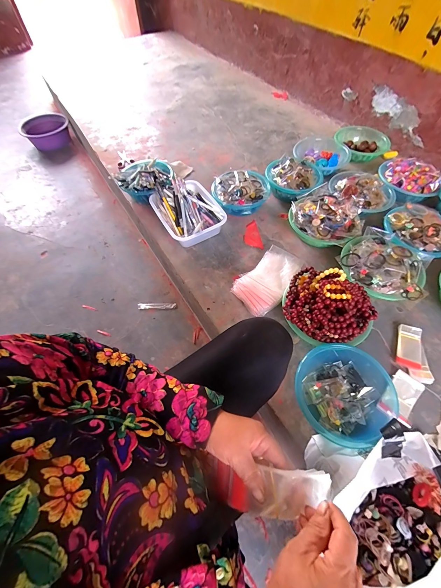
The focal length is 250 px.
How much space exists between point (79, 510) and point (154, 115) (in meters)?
1.696

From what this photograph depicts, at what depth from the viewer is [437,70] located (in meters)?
0.940

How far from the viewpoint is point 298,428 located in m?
0.619

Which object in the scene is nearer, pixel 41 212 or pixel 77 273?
pixel 77 273

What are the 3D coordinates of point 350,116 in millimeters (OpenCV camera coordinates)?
(668, -913, 1287)

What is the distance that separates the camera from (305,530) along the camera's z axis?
0.842ft

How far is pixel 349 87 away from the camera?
1.207 meters

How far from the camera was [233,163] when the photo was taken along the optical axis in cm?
117.3

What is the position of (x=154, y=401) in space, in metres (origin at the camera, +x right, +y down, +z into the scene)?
(-0.086, 0.141, 0.327)

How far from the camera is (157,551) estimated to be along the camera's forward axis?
0.661 ft

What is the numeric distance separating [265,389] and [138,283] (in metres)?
0.756

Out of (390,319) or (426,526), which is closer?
(426,526)

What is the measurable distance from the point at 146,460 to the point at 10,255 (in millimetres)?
1387

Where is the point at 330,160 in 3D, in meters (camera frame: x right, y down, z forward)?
(0.477, -0.577, 1.083)

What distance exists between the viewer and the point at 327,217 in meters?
0.831

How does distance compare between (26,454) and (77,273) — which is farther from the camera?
(77,273)

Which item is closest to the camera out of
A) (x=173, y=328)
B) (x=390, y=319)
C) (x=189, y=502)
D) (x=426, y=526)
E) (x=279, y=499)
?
(x=189, y=502)

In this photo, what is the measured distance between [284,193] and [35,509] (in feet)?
3.442

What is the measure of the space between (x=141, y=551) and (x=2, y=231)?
5.299ft

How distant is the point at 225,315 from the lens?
2.542ft

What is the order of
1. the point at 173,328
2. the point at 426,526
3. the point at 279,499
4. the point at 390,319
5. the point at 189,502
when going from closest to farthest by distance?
the point at 189,502
the point at 279,499
the point at 426,526
the point at 390,319
the point at 173,328

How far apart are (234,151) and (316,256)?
2.346ft

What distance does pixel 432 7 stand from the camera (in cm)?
87.6
